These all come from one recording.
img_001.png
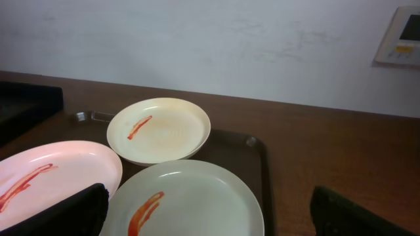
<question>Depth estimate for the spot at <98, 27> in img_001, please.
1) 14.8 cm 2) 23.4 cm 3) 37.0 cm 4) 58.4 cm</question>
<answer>4</answer>
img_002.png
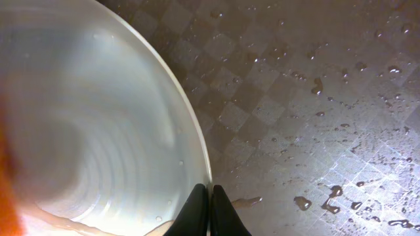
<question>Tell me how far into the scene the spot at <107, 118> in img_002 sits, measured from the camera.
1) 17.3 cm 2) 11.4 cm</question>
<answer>2</answer>
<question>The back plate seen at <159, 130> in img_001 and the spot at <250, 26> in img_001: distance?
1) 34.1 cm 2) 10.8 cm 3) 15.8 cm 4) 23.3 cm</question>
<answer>1</answer>
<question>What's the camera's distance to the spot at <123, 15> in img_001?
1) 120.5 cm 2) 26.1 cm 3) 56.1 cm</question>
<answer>3</answer>
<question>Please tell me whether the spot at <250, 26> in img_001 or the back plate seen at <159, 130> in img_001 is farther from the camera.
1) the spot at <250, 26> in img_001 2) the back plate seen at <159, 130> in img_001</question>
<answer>1</answer>
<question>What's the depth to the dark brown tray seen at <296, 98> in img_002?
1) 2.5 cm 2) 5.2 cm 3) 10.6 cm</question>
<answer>3</answer>
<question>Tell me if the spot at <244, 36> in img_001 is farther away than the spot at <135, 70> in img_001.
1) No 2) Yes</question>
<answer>1</answer>
